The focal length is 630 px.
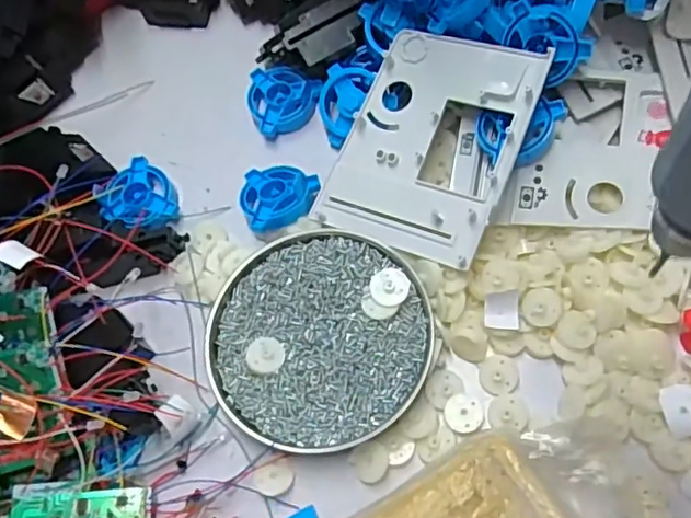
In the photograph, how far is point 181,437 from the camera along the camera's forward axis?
38.6 cm

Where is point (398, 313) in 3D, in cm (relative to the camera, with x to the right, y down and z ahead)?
(3.2, 3.3, 37.9)

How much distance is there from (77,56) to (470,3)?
12.23 inches

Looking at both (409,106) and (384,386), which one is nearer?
(384,386)

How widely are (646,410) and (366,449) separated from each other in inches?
6.39

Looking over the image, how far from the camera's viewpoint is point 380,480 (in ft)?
1.190

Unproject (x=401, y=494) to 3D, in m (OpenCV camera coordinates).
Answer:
(0.031, 0.128, 0.338)

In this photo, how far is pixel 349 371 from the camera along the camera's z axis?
1.252ft

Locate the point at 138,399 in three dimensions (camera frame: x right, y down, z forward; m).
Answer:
(-0.118, 0.081, 0.373)

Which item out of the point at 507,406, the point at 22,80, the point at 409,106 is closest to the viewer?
the point at 507,406

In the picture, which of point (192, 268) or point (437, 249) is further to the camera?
point (192, 268)

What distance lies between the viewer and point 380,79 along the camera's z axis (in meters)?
0.433

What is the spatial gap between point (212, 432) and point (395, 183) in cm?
19.4

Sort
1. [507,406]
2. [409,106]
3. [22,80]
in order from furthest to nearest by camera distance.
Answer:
[22,80], [409,106], [507,406]

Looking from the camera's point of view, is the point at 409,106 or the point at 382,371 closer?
the point at 382,371

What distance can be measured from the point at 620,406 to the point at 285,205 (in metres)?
0.243

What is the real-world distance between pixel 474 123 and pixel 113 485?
313 mm

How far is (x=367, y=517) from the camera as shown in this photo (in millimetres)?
335

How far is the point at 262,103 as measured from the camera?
0.475 m

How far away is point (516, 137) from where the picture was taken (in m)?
0.382

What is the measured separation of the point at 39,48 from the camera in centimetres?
50.2

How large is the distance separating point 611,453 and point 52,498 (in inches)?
12.31

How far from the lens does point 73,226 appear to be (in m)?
0.425
